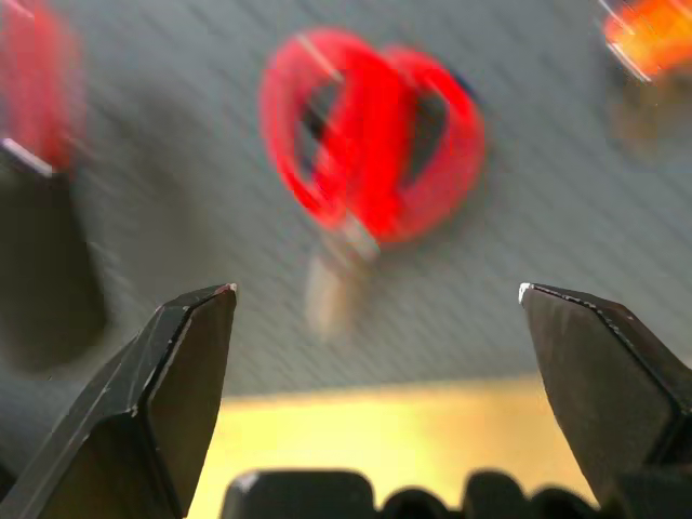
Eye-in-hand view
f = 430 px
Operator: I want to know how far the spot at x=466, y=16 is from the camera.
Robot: Judging by eye, the spot at x=466, y=16 is 8.3 inches from the camera.
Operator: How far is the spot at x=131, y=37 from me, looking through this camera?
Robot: The camera depth at the spot at x=131, y=37 is 9.4 inches.
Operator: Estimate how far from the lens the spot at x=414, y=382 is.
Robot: From the viewpoint of this photo, the spot at x=414, y=382 is 13.9 inches away.
